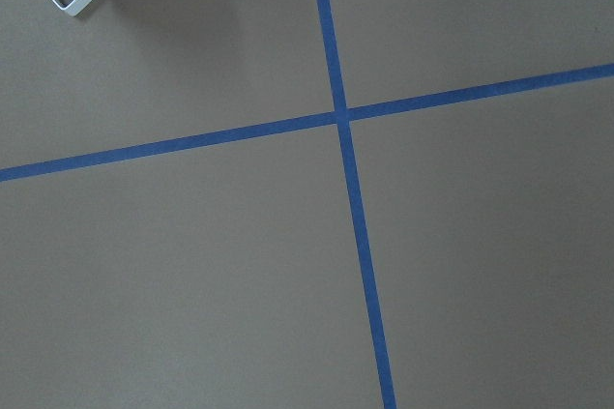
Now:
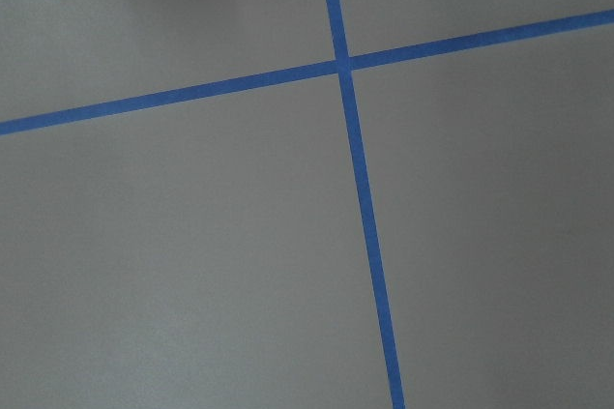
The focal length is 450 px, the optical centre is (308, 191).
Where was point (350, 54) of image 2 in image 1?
[348, 106]
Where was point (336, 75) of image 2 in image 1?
[334, 125]
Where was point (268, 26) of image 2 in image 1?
[272, 80]
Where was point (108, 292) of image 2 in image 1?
[112, 332]
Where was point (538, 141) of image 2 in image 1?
[528, 189]
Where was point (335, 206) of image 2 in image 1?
[333, 249]
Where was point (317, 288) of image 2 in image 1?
[316, 330]
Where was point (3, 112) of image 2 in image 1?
[21, 157]
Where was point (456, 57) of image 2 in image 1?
[448, 109]
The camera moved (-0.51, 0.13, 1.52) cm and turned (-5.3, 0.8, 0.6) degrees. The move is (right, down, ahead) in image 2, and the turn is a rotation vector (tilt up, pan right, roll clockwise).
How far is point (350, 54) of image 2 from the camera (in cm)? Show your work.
In image 1: (348, 106)
Lens distortion: small
Corrected for the turn = (348, 106) rotated by (5.3, -0.8, -0.6) degrees = (341, 62)
Shift in x = 341 - 350 = -9 px, too small to triangulate
Depth by eye ≈ 33.7 cm
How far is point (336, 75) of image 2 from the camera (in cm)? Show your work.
In image 1: (334, 125)
Lens distortion: small
Corrected for the turn = (334, 125) rotated by (5.3, -0.8, -0.6) degrees = (327, 82)
Shift in x = 327 - 336 = -9 px, too small to triangulate
Depth by eye ≈ 33.9 cm
